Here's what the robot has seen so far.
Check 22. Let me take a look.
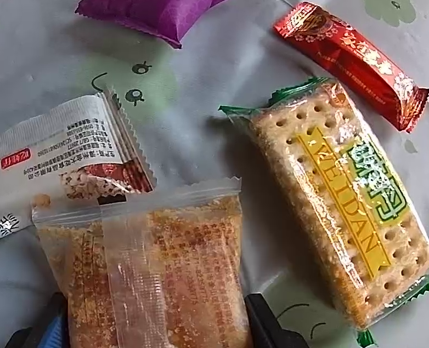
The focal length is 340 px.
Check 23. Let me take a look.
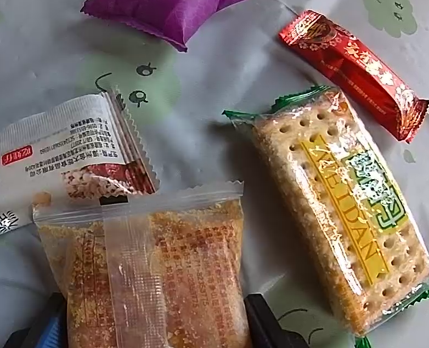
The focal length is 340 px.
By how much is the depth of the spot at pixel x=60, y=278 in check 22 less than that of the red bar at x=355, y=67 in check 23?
50 mm.
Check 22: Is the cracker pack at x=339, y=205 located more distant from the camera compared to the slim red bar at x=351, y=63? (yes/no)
No.
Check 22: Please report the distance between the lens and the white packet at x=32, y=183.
106 mm.
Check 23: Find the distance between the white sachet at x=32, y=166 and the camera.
108 mm.
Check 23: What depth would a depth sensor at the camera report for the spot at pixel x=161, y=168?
129 mm.
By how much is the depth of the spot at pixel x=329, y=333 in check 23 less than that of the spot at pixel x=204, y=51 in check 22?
32 mm.
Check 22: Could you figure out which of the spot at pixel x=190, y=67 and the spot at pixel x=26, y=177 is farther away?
The spot at pixel x=190, y=67.
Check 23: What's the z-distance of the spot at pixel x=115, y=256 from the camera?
99 mm.
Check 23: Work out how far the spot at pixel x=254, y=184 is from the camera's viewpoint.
132 mm.
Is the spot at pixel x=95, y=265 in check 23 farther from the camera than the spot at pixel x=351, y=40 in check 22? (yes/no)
No.
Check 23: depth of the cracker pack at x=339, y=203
117 mm.
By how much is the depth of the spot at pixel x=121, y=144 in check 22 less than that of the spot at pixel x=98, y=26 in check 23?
26 mm.
